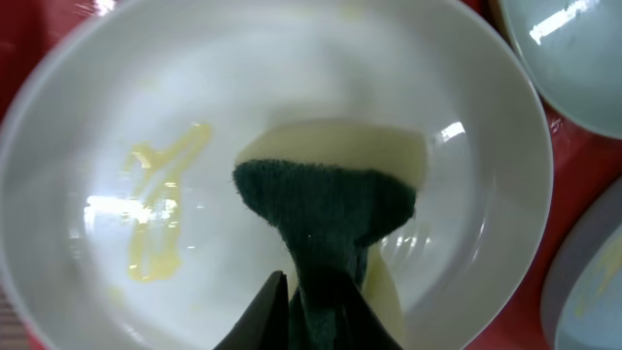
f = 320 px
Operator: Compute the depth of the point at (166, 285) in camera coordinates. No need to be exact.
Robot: approx. 13 cm
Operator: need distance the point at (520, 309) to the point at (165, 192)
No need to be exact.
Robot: approx. 19 cm
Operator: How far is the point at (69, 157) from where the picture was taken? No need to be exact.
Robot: approx. 10 cm
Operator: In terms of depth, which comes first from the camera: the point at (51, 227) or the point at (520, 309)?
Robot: the point at (51, 227)
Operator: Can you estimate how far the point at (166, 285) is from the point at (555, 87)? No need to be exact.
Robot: approx. 17 cm
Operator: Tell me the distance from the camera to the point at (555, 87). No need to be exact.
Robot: approx. 11 cm
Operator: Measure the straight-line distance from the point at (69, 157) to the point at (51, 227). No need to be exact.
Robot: approx. 3 cm
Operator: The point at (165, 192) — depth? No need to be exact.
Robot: approx. 12 cm
